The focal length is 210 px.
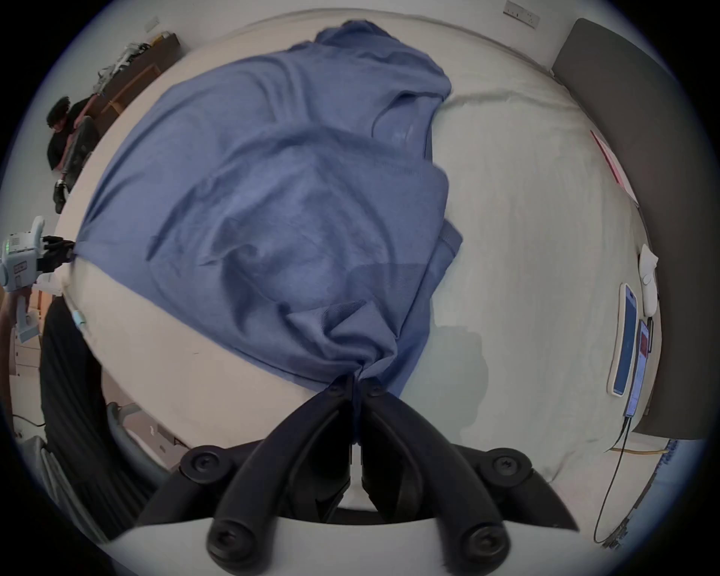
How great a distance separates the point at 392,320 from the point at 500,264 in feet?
0.33

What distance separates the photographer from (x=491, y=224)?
0.15 m

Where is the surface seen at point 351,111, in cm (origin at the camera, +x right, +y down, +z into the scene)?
(-0.8, -17.7, 16.5)

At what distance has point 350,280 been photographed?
13.3cm

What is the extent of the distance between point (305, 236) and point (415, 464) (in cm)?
13.7

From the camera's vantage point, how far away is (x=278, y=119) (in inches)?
6.31

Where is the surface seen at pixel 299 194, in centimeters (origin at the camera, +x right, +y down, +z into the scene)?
(-4.5, -6.8, 14.2)

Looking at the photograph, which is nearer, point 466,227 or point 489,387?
point 489,387

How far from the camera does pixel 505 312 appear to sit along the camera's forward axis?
138 mm

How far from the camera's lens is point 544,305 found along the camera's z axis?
5.40 inches

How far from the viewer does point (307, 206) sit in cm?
14.1

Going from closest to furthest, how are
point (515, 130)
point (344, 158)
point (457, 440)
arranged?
point (457, 440)
point (344, 158)
point (515, 130)

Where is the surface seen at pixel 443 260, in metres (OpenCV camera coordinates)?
(0.057, -0.019, 0.136)

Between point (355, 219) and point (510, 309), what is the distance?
136 millimetres

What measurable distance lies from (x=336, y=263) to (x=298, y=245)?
2.9cm

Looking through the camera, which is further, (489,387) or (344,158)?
(344,158)

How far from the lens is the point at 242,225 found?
14.1cm

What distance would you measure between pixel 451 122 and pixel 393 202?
14.7cm

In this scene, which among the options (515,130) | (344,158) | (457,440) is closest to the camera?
(457,440)

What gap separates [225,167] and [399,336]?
0.20m

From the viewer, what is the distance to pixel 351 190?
144 millimetres

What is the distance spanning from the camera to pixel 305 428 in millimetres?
64
